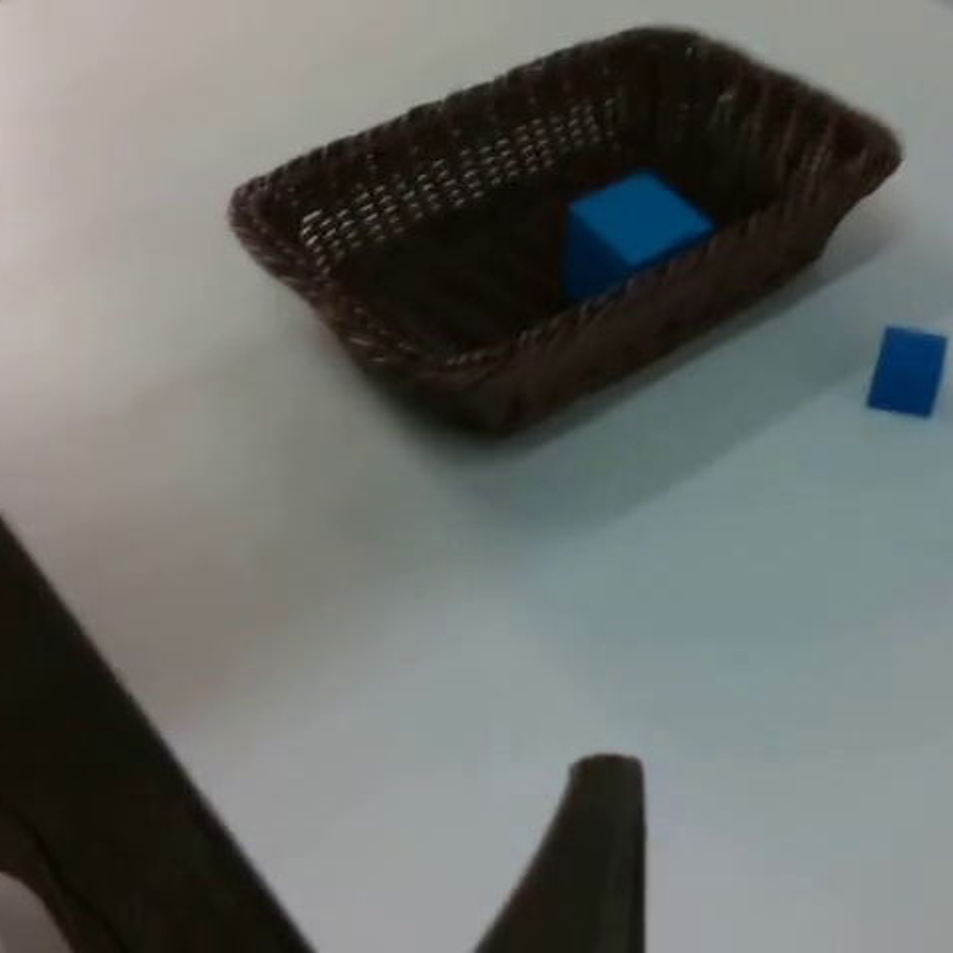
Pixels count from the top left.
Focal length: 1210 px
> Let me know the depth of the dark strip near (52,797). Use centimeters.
Maybe 122.5 cm.
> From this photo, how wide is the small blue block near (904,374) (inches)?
The small blue block near (904,374): about 1.2 in.
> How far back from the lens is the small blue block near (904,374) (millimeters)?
I'd estimate 551 mm.
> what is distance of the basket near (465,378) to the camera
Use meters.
Its depth is about 0.482 m.
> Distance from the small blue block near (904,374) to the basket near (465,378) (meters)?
Approximately 0.204 m.
